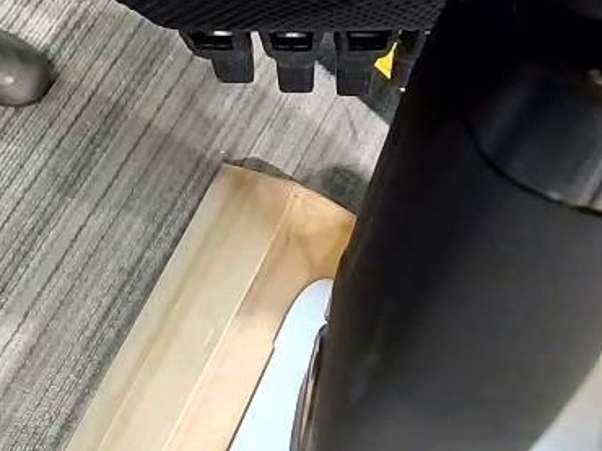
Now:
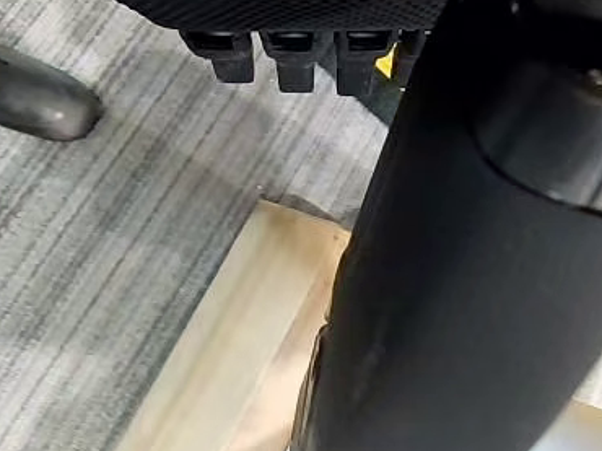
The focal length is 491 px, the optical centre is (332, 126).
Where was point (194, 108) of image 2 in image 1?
[152, 71]
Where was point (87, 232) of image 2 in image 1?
[46, 198]
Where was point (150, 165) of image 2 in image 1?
[108, 130]
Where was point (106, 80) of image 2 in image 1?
[58, 43]
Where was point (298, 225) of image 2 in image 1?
[260, 186]
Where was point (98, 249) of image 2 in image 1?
[58, 216]
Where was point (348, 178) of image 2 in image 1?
[312, 141]
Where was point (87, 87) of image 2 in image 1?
[37, 50]
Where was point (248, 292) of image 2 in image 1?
[212, 252]
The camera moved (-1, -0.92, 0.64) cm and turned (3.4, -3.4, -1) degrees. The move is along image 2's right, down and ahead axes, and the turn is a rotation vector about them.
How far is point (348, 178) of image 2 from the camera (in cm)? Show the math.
Match in image 1: (312, 141)
Lens distortion: small
Without the rotation = (312, 141) rotated by (-3.4, 3.4, 1) degrees = (341, 170)
Disparity in y = 170 - 178 = -8 px, too small to triangulate
Depth by eye ~ 61.5 cm
